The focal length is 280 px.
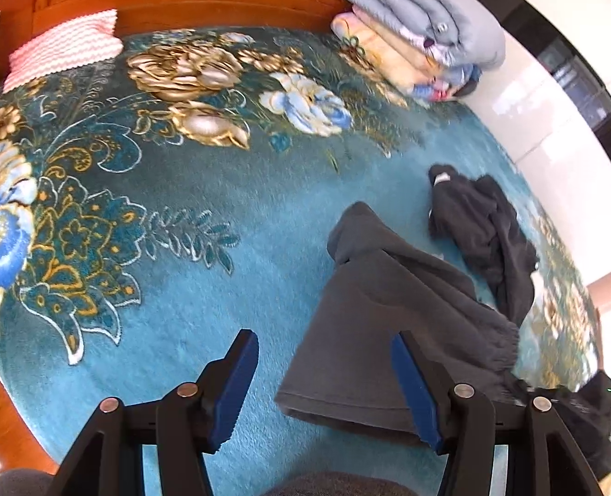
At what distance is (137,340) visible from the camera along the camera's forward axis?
7.39 inches

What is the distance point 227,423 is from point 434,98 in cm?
113.8

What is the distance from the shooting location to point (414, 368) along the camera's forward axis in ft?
0.28

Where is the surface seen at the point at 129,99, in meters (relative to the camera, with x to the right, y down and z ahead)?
(-0.250, -0.210, 0.299)

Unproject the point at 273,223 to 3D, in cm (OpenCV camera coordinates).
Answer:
(-3.5, -2.7, 30.9)

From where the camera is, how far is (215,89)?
388 millimetres

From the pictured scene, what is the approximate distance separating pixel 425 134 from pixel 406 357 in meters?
0.71

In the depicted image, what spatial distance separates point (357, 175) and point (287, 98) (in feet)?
0.64

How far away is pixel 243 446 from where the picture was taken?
0.18m

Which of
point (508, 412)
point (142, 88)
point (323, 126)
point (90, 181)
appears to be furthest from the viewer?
point (323, 126)

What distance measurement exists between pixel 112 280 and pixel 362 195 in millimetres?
339

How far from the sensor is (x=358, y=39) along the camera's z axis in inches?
28.18

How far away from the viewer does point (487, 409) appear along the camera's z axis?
0.06 meters

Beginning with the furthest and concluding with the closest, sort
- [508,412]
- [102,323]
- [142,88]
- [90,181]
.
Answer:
[142,88], [90,181], [102,323], [508,412]

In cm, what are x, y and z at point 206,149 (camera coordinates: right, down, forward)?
(-12.4, -12.3, 32.2)

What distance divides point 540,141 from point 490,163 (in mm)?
763

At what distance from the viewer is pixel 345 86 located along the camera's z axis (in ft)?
1.94

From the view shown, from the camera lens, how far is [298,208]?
33.6 cm

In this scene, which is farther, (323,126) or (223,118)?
(323,126)

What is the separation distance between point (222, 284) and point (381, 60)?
83.4 cm

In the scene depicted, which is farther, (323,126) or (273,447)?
(323,126)

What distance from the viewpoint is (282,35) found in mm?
606

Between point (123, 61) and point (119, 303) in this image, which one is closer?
point (119, 303)
